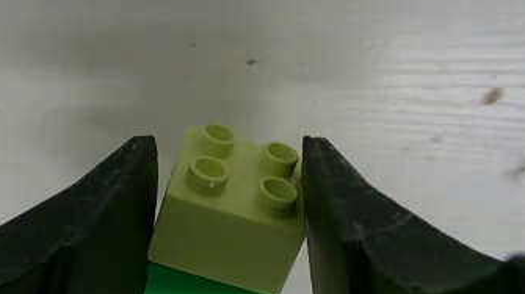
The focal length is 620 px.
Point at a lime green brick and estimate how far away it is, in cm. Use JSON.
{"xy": [231, 227], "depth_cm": 13.2}
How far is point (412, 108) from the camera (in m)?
0.180
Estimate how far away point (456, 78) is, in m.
0.175
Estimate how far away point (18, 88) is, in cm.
19.3
